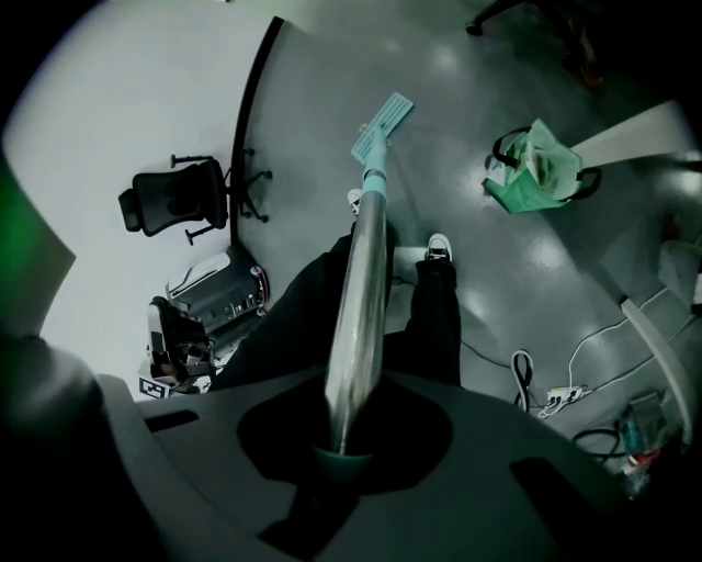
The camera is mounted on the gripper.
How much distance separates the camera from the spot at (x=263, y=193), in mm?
~1154 millimeters
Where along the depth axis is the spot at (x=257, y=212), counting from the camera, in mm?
~1203 millimeters
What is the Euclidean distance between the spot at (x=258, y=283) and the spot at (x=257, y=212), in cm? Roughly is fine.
~78 centimeters
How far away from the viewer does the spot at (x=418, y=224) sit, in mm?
~641 millimeters
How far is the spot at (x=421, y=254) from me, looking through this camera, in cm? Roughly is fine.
~68 centimeters
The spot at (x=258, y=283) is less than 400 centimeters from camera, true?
Yep
